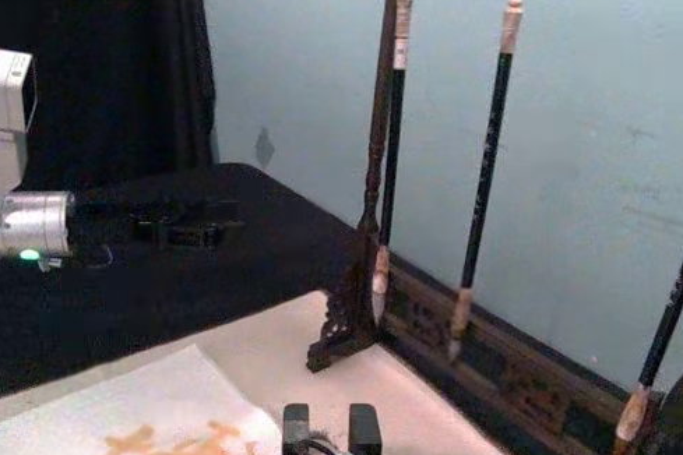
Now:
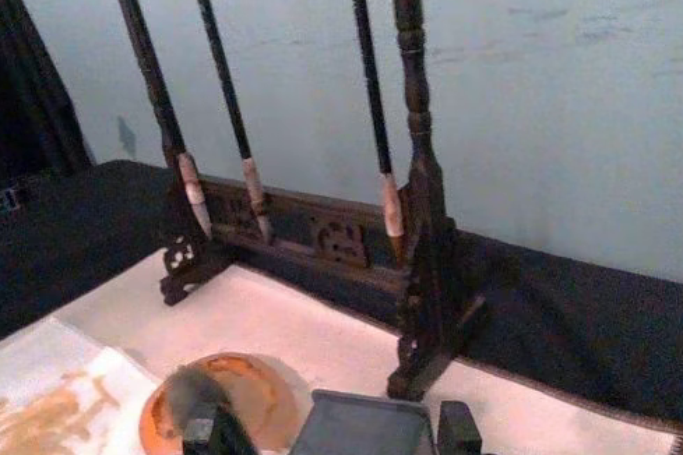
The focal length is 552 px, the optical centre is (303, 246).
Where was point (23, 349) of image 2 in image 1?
[164, 373]
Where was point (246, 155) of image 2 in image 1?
[467, 285]
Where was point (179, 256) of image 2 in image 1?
[335, 327]
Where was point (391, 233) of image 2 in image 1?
[621, 435]
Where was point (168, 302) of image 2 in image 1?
[311, 367]
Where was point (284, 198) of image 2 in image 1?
[490, 335]
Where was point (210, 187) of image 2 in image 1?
[398, 283]
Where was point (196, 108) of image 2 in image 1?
[356, 156]
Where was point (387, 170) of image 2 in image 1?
[648, 383]
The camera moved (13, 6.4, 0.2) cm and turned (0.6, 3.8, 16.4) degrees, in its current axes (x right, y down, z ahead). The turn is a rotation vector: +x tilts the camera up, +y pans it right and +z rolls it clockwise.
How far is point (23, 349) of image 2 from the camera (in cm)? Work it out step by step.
Same point in image 1: (164, 373)
Lens distortion: small
Corrected for the turn = (164, 373) rotated by (-0.6, -3.8, -16.4) degrees = (168, 421)
Shift in x = 168 - 23 = 145 px
Pixels from centre = 168 - 303 = -135 px
Depth = (focal length × move right - pixels from centre × move ahead) / shift = (552 × 13 - (-135) × 0.2) / 145 = (7176 - (-27)) / 145 = 7203 / 145 = 49.7 cm
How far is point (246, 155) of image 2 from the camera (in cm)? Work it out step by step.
Same point in image 1: (467, 285)
Lens distortion: small
Corrected for the turn = (467, 285) rotated by (-0.6, -3.8, -16.4) degrees = (433, 248)
Shift in x = 433 - 246 = 187 px
Pixels from centre = 433 - 303 = 130 px
Depth = (focal length × move right - pixels from centre × move ahead) / shift = (552 × 13 - 130 × 0.2) / 187 = (7176 - 26) / 187 = 7150 / 187 = 38.2 cm
